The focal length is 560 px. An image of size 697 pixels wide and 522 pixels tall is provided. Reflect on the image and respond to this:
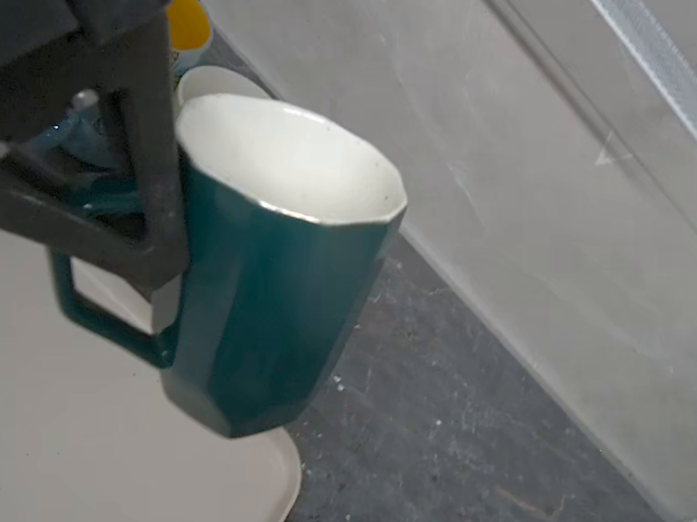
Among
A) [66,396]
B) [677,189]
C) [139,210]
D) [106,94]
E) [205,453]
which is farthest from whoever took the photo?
[677,189]

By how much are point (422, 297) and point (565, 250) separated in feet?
0.536

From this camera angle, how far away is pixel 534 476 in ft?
1.765

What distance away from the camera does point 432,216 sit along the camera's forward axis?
63.7 centimetres

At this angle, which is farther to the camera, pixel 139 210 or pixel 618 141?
pixel 618 141

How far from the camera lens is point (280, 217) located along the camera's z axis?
6.63 inches

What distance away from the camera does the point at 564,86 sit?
519mm

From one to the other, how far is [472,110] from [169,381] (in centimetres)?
44.0

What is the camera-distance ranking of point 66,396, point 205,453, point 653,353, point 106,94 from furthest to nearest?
point 653,353, point 205,453, point 66,396, point 106,94

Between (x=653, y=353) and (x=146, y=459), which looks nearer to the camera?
(x=146, y=459)

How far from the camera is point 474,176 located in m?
0.597

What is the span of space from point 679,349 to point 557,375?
142 millimetres

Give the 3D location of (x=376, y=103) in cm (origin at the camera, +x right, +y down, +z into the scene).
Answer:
(3.3, -15.5, 60.8)

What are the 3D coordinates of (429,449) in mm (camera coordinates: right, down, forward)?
(72, 156, 478)

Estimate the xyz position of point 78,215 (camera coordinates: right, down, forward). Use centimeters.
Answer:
(-6.9, -1.1, 15.6)

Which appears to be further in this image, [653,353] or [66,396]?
[653,353]

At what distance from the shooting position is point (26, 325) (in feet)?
1.142

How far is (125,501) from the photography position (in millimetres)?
325

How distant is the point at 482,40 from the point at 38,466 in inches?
18.59

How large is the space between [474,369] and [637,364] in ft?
0.674

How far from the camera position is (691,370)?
1.915ft

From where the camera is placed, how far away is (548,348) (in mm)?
648

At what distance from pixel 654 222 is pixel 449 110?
233 mm
